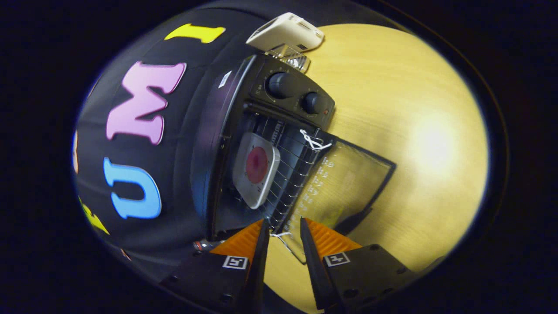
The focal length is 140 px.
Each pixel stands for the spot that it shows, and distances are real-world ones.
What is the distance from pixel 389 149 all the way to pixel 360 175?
0.069 m

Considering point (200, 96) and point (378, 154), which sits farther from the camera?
point (200, 96)

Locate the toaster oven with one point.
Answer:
(244, 131)

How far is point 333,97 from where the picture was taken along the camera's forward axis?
0.821 ft

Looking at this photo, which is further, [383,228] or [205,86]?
[205,86]

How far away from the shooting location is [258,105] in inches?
5.66

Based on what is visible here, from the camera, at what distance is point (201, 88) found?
40.4 cm

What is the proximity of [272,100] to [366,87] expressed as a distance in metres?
0.201

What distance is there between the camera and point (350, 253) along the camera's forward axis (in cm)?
6.1

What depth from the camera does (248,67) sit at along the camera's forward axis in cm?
11.4

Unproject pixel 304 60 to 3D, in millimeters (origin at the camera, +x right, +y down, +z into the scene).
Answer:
(61, -320, 298)

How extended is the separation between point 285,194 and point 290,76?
8.37 inches

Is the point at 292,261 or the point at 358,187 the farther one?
the point at 292,261

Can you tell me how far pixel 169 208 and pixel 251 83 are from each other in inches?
27.14

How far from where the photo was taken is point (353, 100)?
222mm

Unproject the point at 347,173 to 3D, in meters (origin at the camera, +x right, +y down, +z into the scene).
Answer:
(0.107, 0.028, 0.217)

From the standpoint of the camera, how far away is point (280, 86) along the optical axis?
0.133 meters

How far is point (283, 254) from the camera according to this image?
0.851 feet
